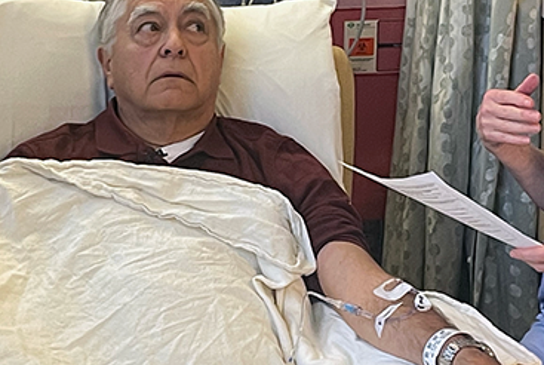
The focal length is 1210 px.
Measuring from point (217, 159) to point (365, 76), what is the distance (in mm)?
638

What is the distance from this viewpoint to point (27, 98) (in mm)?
2209

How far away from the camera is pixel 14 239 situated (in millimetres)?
2004

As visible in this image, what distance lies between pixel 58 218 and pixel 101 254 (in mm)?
108

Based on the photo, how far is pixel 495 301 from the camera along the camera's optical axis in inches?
105

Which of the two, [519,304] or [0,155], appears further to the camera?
[519,304]

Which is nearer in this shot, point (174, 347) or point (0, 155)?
point (174, 347)

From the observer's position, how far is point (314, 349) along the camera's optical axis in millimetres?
1909

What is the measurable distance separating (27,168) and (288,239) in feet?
1.49

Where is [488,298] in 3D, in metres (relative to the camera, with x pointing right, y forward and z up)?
(0.48, 2.66, -0.26)

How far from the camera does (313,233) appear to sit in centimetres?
206

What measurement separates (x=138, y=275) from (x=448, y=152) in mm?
909

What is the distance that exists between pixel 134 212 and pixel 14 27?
46 cm

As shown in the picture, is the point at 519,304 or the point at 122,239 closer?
the point at 122,239

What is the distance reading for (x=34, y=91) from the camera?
2.22 m

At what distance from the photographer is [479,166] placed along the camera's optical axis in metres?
2.58

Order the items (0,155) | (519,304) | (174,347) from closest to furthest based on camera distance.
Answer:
(174,347) → (0,155) → (519,304)

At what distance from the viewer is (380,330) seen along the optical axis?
1.86 metres

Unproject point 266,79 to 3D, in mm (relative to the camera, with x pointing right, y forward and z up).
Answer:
(-11, 2307, 196)

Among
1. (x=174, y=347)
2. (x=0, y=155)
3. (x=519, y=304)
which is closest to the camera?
(x=174, y=347)

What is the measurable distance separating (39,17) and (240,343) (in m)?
0.77

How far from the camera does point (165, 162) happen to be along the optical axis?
7.13 ft

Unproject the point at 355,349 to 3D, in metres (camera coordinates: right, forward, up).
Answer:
(0.13, 1.90, -0.26)
